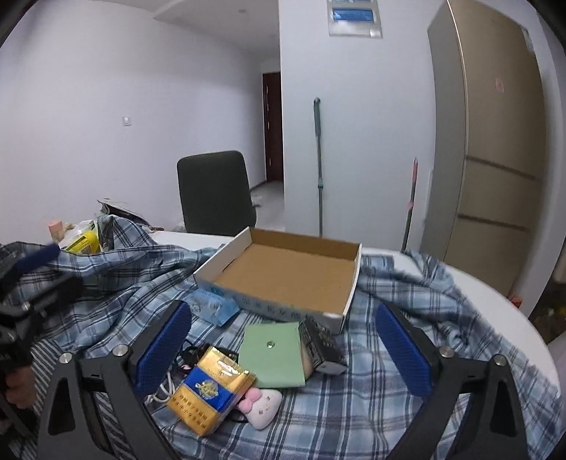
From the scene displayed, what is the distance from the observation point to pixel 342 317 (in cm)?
26.2

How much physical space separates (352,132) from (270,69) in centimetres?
339.6

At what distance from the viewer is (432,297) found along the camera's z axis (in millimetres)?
273

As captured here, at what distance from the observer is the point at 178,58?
5.787 feet

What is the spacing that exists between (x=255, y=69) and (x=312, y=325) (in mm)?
4394

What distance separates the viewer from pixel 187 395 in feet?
0.547

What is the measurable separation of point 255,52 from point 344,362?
4365 millimetres

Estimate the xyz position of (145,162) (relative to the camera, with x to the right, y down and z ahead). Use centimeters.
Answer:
(-126.5, -64.1, 176.1)

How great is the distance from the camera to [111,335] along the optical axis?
0.251 metres

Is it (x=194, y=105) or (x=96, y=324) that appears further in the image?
(x=194, y=105)

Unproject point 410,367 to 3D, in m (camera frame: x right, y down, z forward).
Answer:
(0.052, 0.055, 0.069)

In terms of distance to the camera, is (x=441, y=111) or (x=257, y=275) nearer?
(x=257, y=275)

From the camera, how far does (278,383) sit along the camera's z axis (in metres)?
0.196

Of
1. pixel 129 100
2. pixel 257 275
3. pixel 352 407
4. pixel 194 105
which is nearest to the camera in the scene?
pixel 352 407

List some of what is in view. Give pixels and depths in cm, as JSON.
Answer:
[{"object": "cigarette pack", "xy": [212, 392], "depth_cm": 17.0}, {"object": "box", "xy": [282, 279], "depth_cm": 39.8}]

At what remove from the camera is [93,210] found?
4.254 feet

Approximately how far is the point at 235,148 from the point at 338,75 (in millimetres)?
2392

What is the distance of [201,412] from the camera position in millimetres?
153
